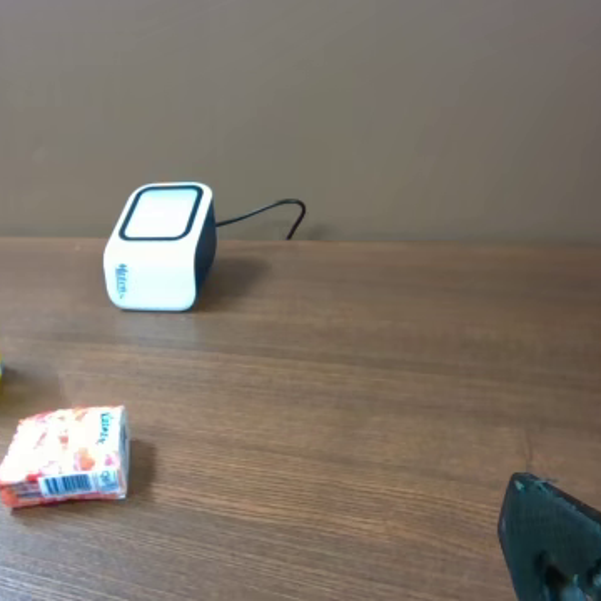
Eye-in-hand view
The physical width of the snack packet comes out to 7.2 centimeters.
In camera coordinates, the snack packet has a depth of 30.9 centimeters.
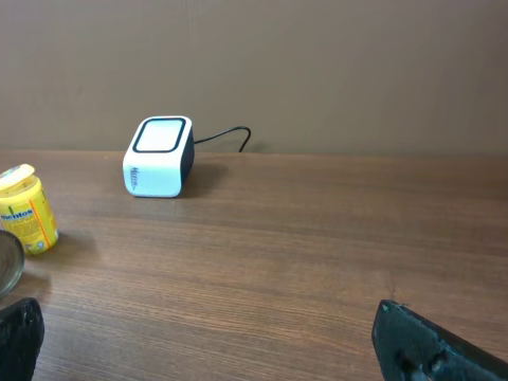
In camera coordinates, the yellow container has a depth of 38.5 centimeters.
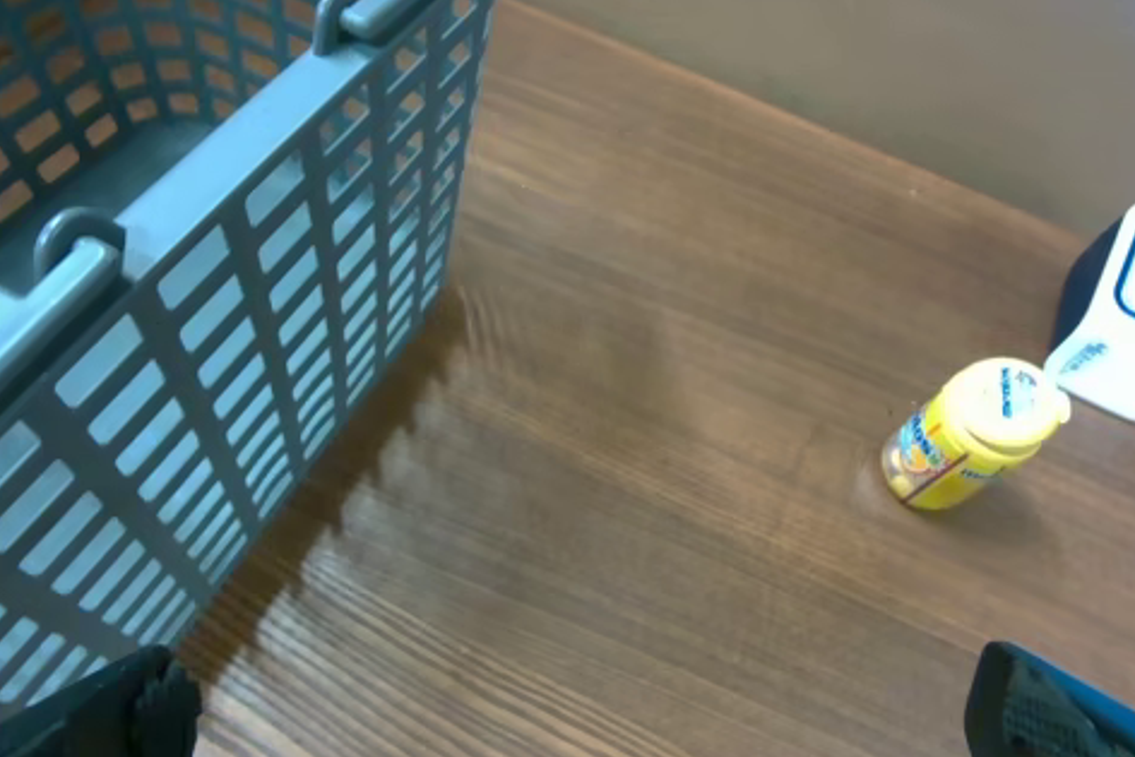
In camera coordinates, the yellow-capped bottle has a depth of 40.4 centimeters.
